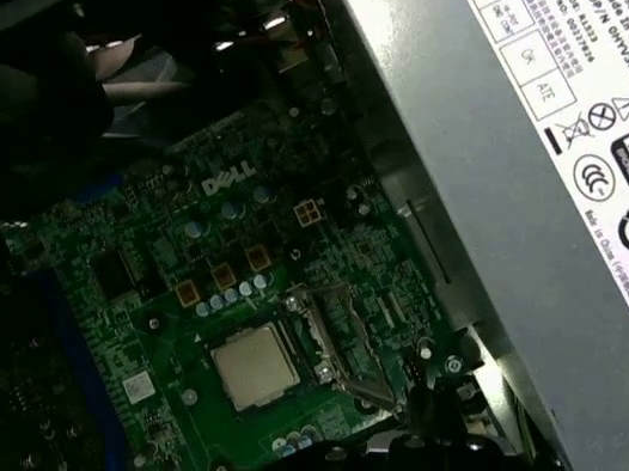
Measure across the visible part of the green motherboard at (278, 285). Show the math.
Real size ≈ 15.9 cm
Endpoints: (101, 375), (401, 223)
Size in the image = √((401 − 101)² + (375 − 223)²) = 336 px
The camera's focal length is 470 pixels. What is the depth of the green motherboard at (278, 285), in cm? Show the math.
Distance = focal length × real size / size in the image = 470 × 15.9 / 336 = 22.2 cm
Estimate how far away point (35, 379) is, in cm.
19.2
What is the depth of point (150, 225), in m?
0.224
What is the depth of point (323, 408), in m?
0.218
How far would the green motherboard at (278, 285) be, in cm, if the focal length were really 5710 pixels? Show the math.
Distance = focal length × real size / size in the image = 5710 × 15.9 / 336 = 270.2 cm
